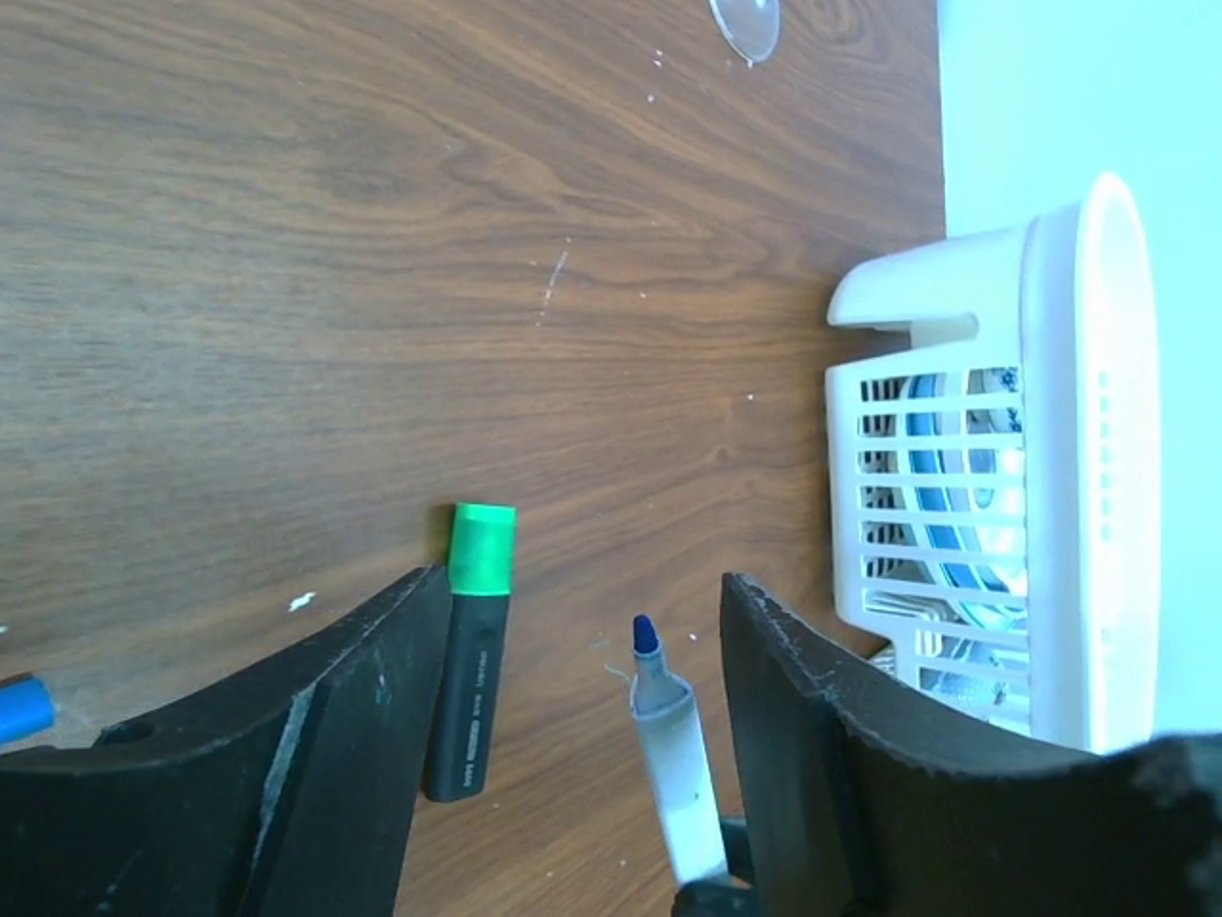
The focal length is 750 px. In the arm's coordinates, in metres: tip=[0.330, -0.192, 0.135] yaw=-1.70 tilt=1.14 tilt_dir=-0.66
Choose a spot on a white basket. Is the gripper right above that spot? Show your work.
White basket: at (995, 447)
Where the gripper would land: (297, 559)
Error right in the picture ≈ 0.333 m
Error up in the picture ≈ 0.051 m
Picture right, in the arm's axes = (cos(yaw), sin(yaw)) = (cos(-1.70), sin(-1.70)) = (-0.129, -0.992)
Picture up, in the arm's axes = (-sin(yaw), cos(yaw)) = (0.992, -0.129)
Move = error right · picture right + error up · picture up = 0.333 · (-0.129, -0.992) + 0.051 · (0.992, -0.129) = (0.008, -0.337) m
Target = tip + move = (0.330, -0.192) + (0.008, -0.337) = (0.338, -0.529) m
Distance to move = √(0.008² + (-0.337)²) = 0.337 m
Lined up (within 0.02 m)? 0.337 ≥ 0.02, so no
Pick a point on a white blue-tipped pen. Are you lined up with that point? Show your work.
White blue-tipped pen: at (663, 698)
Where the gripper would land: (297, 559)
Error right in the picture ≈ 0.003 m
Error up in the picture ≈ -0.019 m
Picture right, in the arm's axes = (cos(yaw), sin(yaw)) = (cos(-1.70), sin(-1.70)) = (-0.129, -0.992)
Picture up, in the arm's axes = (-sin(yaw), cos(yaw)) = (0.992, -0.129)
Move = error right · picture right + error up · picture up = 0.003 · (-0.129, -0.992) + (-0.019) · (0.992, -0.129) = (-0.019, -0.001) m
Target = tip + move = (0.330, -0.192) + (-0.019, -0.001) = (0.311, -0.193) m
Distance to move = √((-0.019)² + (-0.001)²) = 0.019 m
Lined up (within 0.02 m)? 0.019 < 0.02, so yes
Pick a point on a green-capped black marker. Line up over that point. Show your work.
Green-capped black marker: at (482, 543)
Where the gripper would land: (297, 559)
Error right in the picture ≈ 0.060 m
Error up in the picture ≈ 0.004 m
Picture right, in the arm's axes = (cos(yaw), sin(yaw)) = (cos(-1.70), sin(-1.70)) = (-0.129, -0.992)
Picture up, in the arm's axes = (-sin(yaw), cos(yaw)) = (0.992, -0.129)
Move = error right · picture right + error up · picture up = 0.060 · (-0.129, -0.992) + 0.004 · (0.992, -0.129) = (-0.004, -0.060) m
Target = tip + move = (0.330, -0.192) + (-0.004, -0.060) = (0.326, -0.252) m
Distance to move = √((-0.004)² + (-0.060)²) = 0.060 m
Lined up before the move (within 0.02 m)? 0.060 ≥ 0.02, so no
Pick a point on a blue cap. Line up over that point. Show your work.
Blue cap: at (35, 717)
Where the gripper would land: (297, 559)
Error right in the picture ≈ -0.065 m
Error up in the picture ≈ -0.033 m
Picture right, in the arm's axes = (cos(yaw), sin(yaw)) = (cos(-1.70), sin(-1.70)) = (-0.129, -0.992)
Picture up, in the arm's axes = (-sin(yaw), cos(yaw)) = (0.992, -0.129)
Move = error right · picture right + error up · picture up = -0.065 · (-0.129, -0.992) + (-0.033) · (0.992, -0.129) = (-0.024, 0.069) m
Target = tip + move = (0.330, -0.192) + (-0.024, 0.069) = (0.306, -0.123) m
Distance to move = √((-0.024)² + 0.069²) = 0.073 m
Lined up before the move (within 0.02 m)? 0.073 ≥ 0.02, so no
